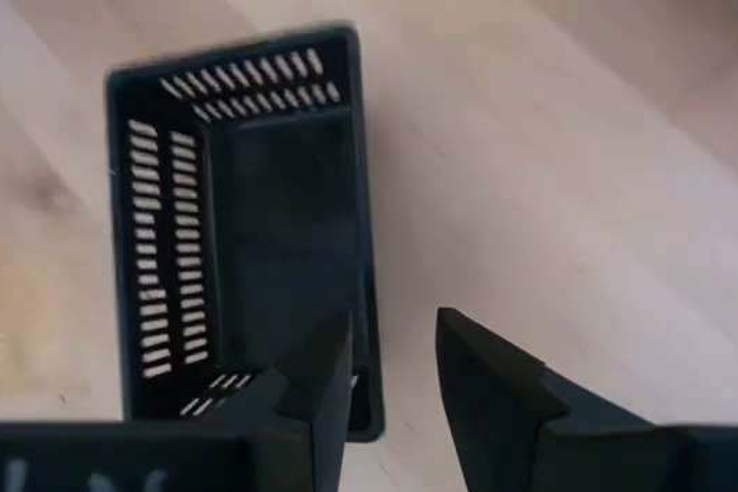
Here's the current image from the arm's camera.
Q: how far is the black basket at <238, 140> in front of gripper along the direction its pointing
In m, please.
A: Looks like 0.15 meters.
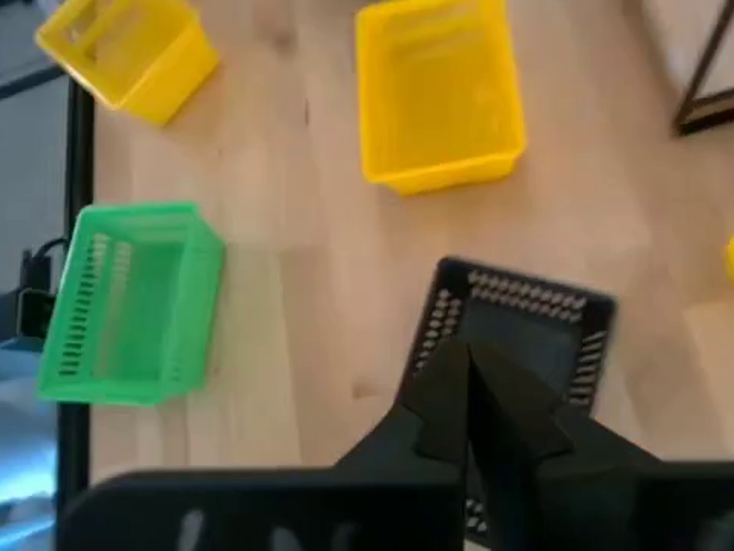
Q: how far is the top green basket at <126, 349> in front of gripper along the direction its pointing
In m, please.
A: Looks like 0.28 meters.
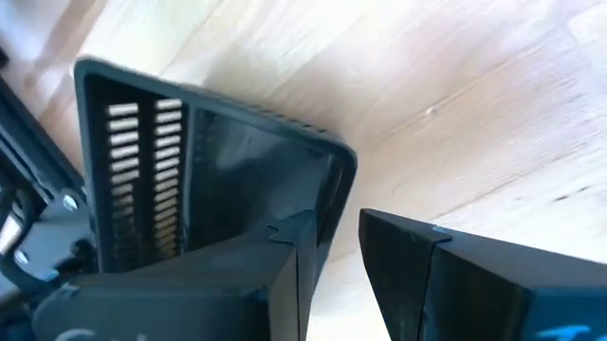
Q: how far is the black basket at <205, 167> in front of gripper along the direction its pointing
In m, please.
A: Looks like 0.10 meters.
